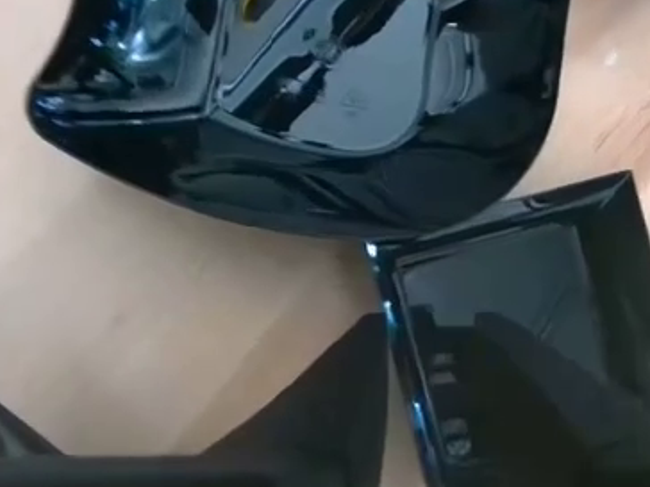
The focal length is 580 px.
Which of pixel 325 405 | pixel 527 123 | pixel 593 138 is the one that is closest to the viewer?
pixel 325 405

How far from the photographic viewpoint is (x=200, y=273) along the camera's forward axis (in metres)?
0.119

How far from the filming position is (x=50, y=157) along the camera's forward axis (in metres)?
0.117

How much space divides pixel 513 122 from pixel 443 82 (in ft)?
0.049

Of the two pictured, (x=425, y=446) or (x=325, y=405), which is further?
(x=425, y=446)

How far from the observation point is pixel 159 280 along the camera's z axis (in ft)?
0.387

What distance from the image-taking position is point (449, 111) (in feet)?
0.351

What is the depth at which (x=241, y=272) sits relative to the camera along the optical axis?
0.120 meters

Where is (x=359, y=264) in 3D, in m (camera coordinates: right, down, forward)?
(0.008, 0.005, 0.124)

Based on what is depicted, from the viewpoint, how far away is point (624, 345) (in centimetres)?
11.3

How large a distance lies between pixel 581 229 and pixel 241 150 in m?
0.069

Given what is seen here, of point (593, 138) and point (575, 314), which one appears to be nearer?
point (575, 314)

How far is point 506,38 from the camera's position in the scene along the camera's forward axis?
4.11 inches

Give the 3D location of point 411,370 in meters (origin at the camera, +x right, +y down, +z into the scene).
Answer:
(0.016, 0.024, 0.107)

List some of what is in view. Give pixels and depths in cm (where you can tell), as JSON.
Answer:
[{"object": "small square plate", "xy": [547, 305], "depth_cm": 11.2}, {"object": "larger leaf plate", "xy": [315, 74]}]

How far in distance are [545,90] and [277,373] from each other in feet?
0.250

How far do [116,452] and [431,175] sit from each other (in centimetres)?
7.9

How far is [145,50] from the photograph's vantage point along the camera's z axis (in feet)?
0.324
